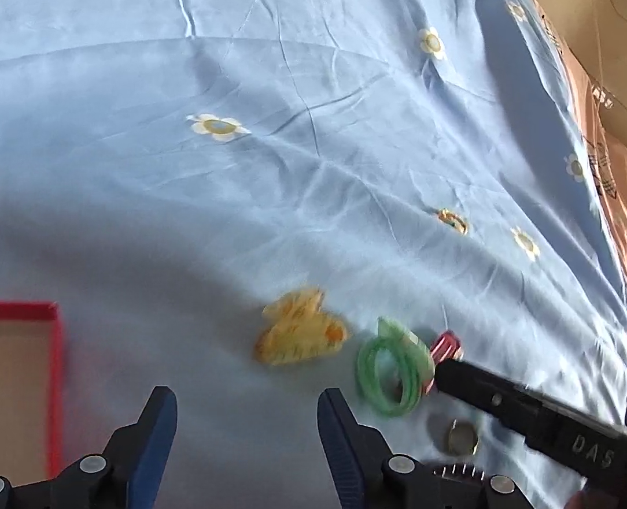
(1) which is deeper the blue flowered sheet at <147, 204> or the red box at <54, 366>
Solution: the blue flowered sheet
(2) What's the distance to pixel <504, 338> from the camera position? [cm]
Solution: 22.7 cm
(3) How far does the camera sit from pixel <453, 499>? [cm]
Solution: 6.4 cm
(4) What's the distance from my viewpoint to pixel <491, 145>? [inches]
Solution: 18.1 in
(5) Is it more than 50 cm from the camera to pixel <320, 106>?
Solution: no
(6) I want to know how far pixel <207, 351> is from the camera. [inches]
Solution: 6.2 in
